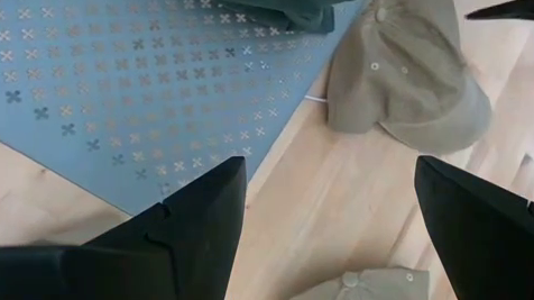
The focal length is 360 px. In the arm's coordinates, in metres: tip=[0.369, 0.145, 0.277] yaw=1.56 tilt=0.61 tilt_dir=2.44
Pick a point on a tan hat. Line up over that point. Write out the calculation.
Tan hat: pixel (403, 85)
Where the gripper would land: (221, 156)
Gap right in the picture: about 0.207 m
Gap up in the picture: about 0.070 m
Picture right, in the arm's axes = (cos(yaw), sin(yaw)) = (cos(1.56), sin(1.56)) = (0.011, 1.000)
Picture up, in the arm's axes = (-sin(yaw), cos(yaw)) = (-1.000, 0.011)
Move = gap right * picture right + gap up * picture up = 0.207 * (0.011, 1.000) + 0.070 * (-1.000, 0.011) = (-0.068, 0.208) m
Goal = tip + move = (0.369, 0.145) + (-0.068, 0.208) = (0.301, 0.353) m
Length of the move = sqrt((-0.068)^2 + 0.208^2) = 0.219 m
Lined up already (within 0.02 m)? 0.219 >= 0.02, so no
